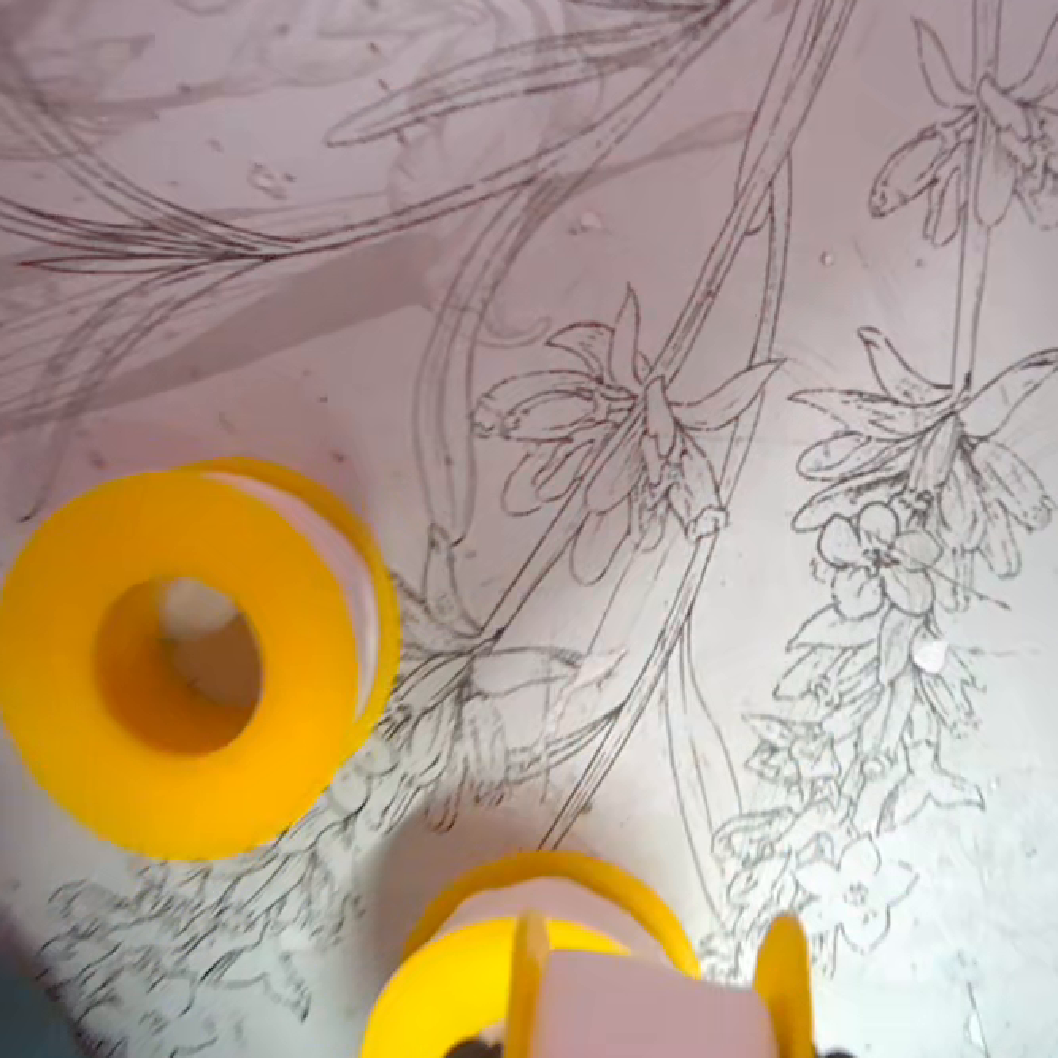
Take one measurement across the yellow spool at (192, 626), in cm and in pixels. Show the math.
Physical size ≈ 5.7 cm
Opposite edges: (162, 472), (236, 851)
Size in pixels = √((236 − 162)² + (851 − 472)²) = 386 px
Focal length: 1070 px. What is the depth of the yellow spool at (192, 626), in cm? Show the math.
Distance from the camera = focal length × physical size ÷ size in pixels = 1070 × 5.7 ÷ 386 = 15.8 cm
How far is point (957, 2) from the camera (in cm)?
17.6
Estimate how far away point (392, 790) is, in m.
0.19
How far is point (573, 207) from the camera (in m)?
0.18
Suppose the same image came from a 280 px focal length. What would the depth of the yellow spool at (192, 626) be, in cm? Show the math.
Distance from the camera = focal length × physical size ÷ size in pixels = 280 × 5.7 ÷ 386 = 4.1 cm
